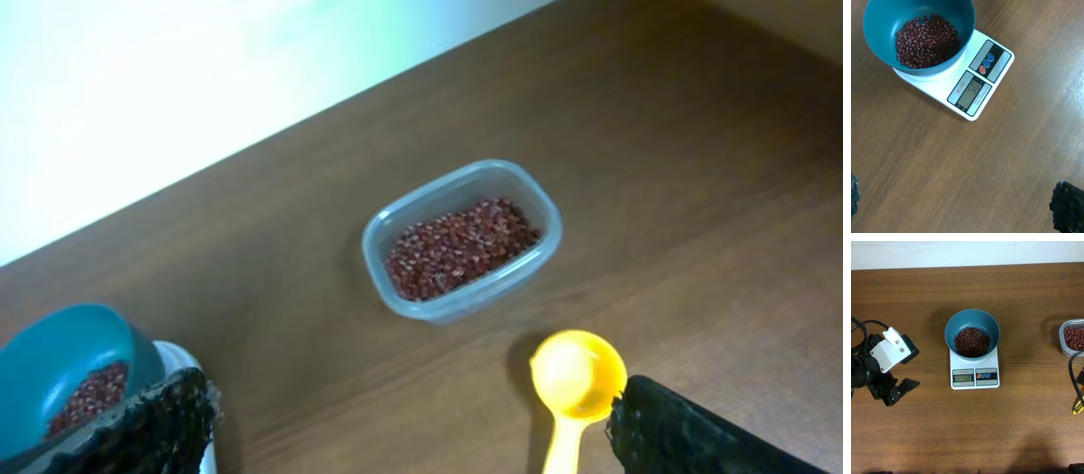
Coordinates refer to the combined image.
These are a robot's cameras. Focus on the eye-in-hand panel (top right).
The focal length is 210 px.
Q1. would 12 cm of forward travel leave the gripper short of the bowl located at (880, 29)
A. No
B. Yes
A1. B

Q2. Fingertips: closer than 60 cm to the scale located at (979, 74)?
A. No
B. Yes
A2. B

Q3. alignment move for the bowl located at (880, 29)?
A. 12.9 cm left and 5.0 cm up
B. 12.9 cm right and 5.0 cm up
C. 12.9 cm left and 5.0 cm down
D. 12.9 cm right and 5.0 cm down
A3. A

